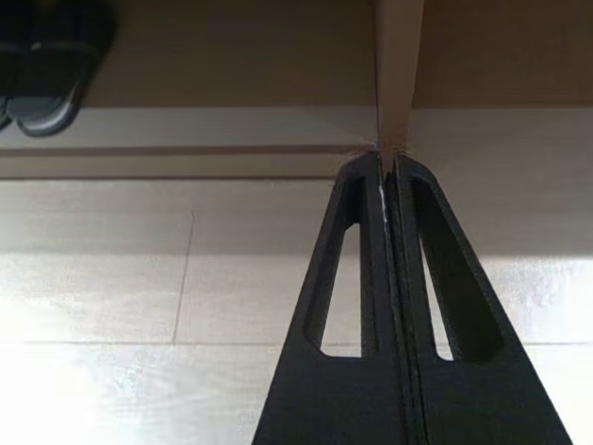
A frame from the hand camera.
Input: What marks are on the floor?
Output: The floor has thin straight seam lines, like those between planks.
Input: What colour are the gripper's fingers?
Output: The gripper's fingers are black.
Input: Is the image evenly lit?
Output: No, the bottom left is overexposed while the top is in shadow.
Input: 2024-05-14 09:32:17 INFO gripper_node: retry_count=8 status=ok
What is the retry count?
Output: The retry count is 8.
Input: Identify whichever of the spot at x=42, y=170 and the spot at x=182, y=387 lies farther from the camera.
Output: spot at x=42, y=170
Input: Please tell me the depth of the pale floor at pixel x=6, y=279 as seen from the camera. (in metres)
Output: 0.852
